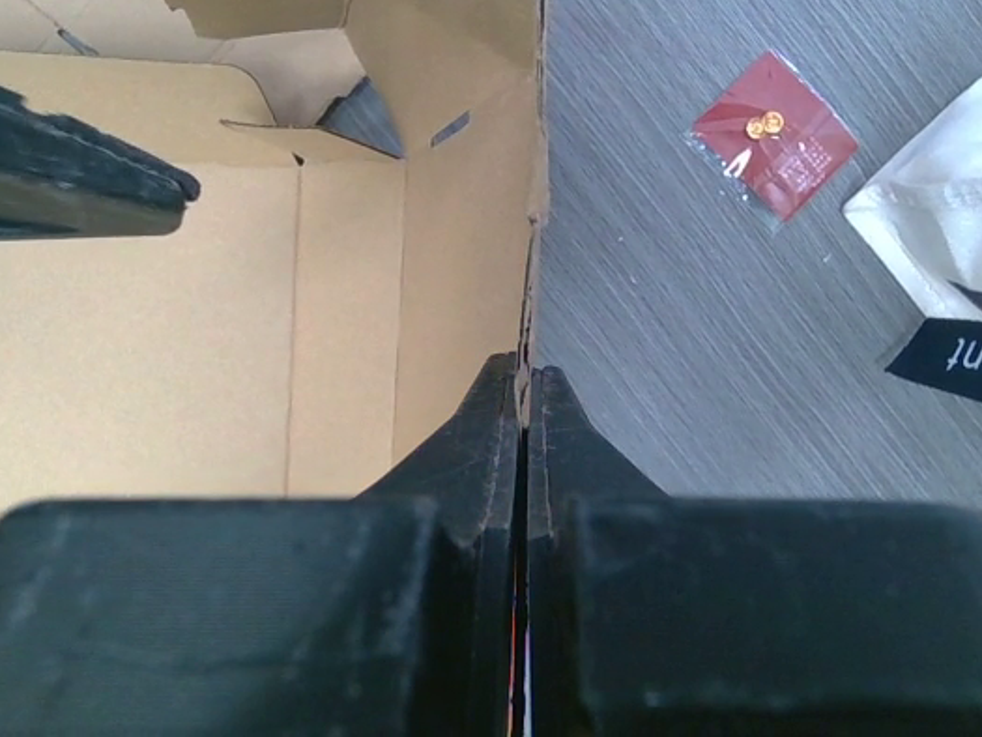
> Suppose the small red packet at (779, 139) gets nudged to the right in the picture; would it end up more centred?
no
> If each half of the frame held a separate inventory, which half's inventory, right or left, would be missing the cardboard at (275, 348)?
right
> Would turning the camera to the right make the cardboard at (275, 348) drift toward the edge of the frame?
yes
